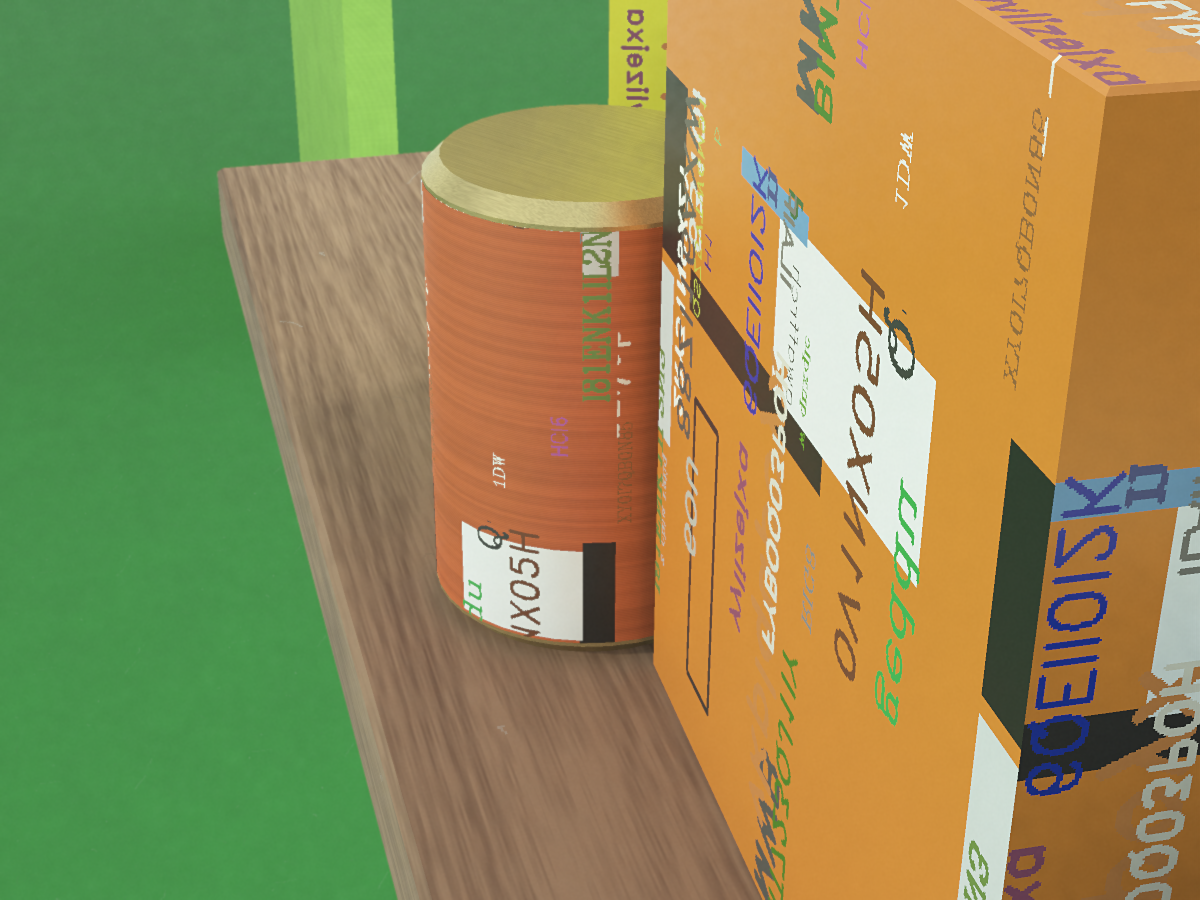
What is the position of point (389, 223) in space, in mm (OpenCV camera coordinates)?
(-75, -81, 692)

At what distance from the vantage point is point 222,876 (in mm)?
1574

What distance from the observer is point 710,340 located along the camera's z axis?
0.366 metres

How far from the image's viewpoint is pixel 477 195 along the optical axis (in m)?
0.404

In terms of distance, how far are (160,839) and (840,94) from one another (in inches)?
56.77

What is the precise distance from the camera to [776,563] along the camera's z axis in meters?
0.339

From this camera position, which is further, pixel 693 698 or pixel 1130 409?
pixel 693 698

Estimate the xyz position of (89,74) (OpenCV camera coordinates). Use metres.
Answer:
(-0.939, -0.691, 3.558)

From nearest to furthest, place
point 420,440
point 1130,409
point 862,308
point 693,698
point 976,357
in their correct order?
1. point 1130,409
2. point 976,357
3. point 862,308
4. point 693,698
5. point 420,440

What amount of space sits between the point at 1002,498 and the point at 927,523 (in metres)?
0.026

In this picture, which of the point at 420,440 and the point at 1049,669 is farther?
the point at 420,440

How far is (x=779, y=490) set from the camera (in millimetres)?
333

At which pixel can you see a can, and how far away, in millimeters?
(547, 370), 411 millimeters

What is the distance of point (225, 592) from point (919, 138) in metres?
1.768

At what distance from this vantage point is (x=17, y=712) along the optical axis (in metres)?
1.775

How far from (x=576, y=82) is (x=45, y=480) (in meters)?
1.637

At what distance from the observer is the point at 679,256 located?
38.2 centimetres

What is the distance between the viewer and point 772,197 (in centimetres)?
32.0
